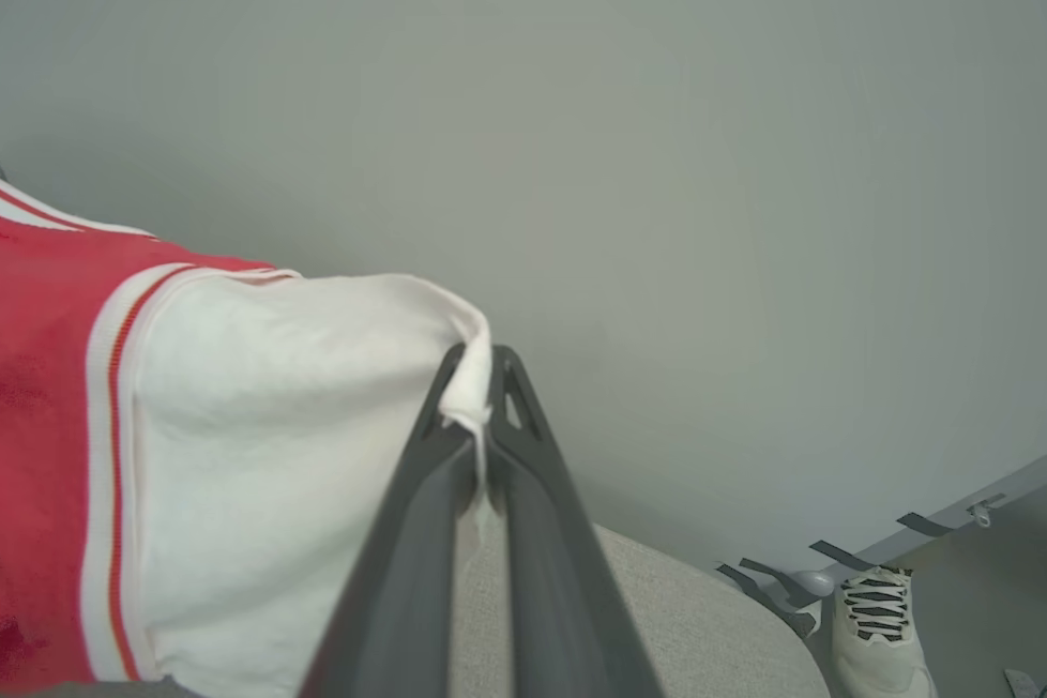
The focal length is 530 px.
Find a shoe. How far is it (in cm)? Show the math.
Position in the image: (879, 656)
Edge pixels: (833, 648), (914, 630)
Apparent size = √((914 - 833)² + (648 - 630)²) = 83 px
True size ≈ 10.2 cm
Distance from the camera = focal length × true size / apparent size = 530 × 10.2 / 83 = 65.1 cm
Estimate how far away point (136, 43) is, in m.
0.487
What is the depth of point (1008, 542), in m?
1.099
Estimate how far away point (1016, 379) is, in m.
0.375
